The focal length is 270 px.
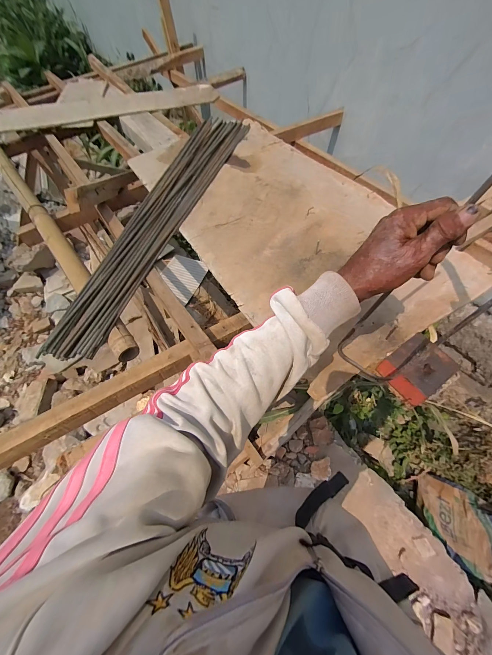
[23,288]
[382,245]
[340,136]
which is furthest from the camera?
[23,288]

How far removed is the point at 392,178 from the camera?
0.788 metres

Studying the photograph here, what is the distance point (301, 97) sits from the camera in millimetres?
1388

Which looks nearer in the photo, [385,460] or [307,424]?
[307,424]

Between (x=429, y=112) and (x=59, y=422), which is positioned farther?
(x=429, y=112)

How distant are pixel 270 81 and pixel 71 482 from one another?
1.979 m

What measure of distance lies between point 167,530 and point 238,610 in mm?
77

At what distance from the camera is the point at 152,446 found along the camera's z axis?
249mm

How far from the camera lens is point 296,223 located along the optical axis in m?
0.707

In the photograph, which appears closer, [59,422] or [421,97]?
[59,422]

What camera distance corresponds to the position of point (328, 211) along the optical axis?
71.5 centimetres

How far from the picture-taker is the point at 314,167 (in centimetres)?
82.2

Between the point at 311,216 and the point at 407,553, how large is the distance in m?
1.366

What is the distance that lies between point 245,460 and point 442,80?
1651 mm

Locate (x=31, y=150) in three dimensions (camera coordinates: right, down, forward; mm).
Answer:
(-1127, -932, 1429)

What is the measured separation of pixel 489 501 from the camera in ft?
4.829

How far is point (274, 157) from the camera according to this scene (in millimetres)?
879

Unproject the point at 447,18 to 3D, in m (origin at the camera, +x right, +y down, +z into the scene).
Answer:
(0.617, -0.949, 0.834)

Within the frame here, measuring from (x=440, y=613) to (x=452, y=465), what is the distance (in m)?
0.779

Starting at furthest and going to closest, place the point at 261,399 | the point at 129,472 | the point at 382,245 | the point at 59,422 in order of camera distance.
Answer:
the point at 59,422
the point at 261,399
the point at 382,245
the point at 129,472

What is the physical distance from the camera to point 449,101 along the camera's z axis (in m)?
0.939

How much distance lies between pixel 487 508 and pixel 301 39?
2459mm

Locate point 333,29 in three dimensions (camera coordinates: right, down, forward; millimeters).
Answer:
(359, -1217, 1110)
